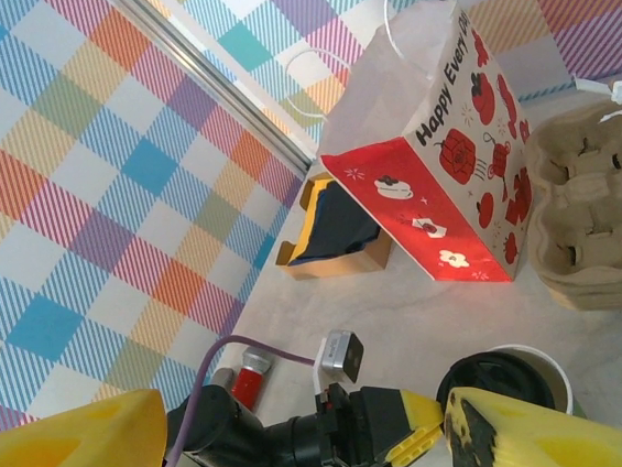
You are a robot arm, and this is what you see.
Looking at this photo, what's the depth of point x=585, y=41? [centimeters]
60.2 centimetres.
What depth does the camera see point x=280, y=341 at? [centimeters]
75.0 centimetres.
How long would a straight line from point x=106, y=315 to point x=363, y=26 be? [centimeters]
67.1 centimetres.
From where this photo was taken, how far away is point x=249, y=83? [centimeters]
93.6 centimetres.
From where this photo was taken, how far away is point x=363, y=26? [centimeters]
71.6 centimetres.
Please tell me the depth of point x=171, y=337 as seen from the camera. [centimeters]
85.2 centimetres.
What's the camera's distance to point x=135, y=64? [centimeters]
84.4 centimetres.
